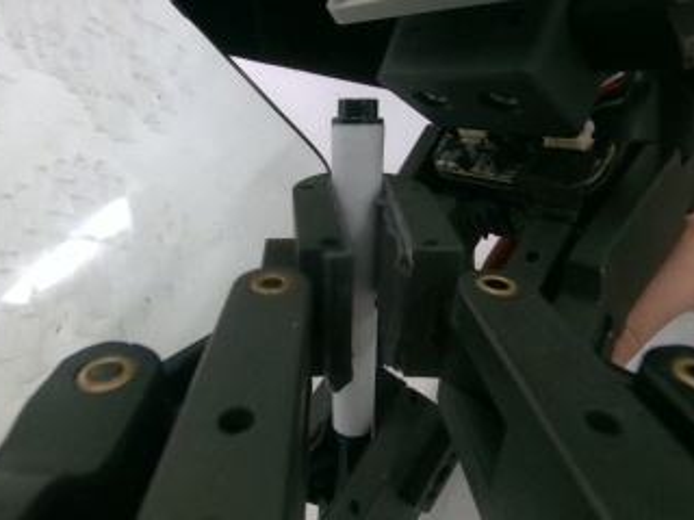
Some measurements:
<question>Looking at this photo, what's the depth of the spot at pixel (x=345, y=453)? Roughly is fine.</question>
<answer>Around 0.14 m</answer>
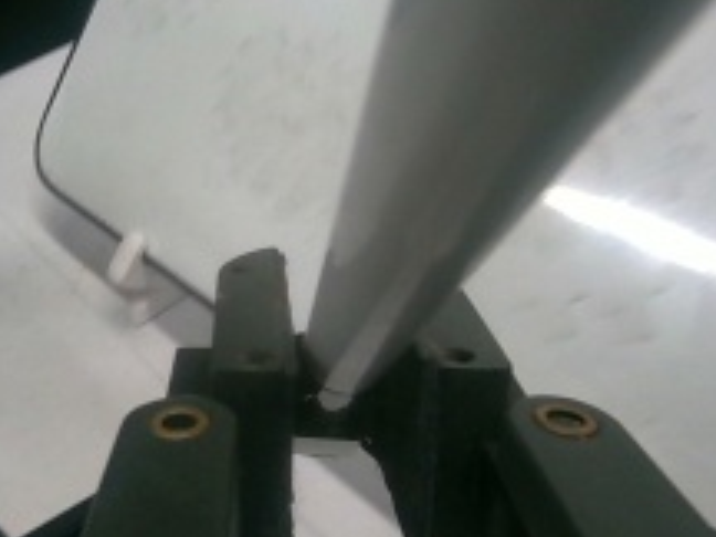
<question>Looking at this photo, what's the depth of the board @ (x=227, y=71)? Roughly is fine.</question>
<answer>Around 0.27 m</answer>
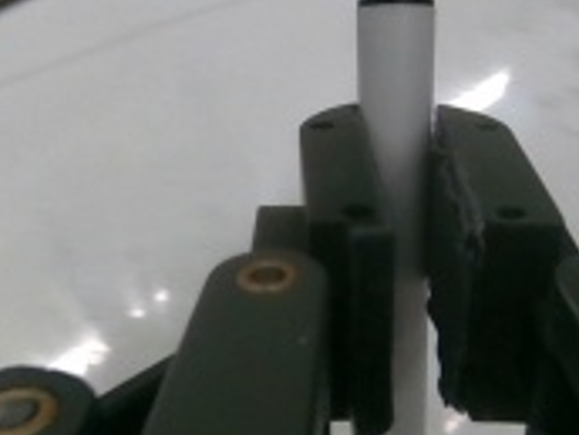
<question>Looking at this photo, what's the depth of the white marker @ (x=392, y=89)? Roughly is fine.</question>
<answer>Around 0.10 m</answer>
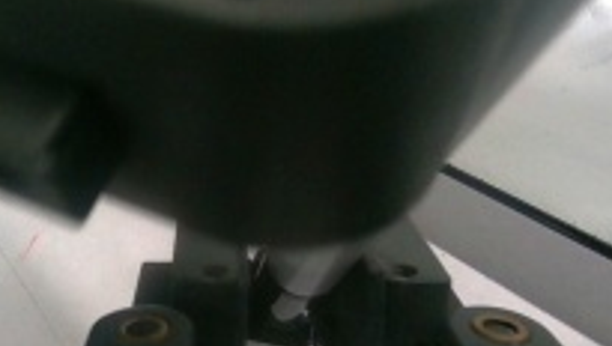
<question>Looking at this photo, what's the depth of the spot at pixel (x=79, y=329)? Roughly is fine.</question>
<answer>Around 0.22 m</answer>
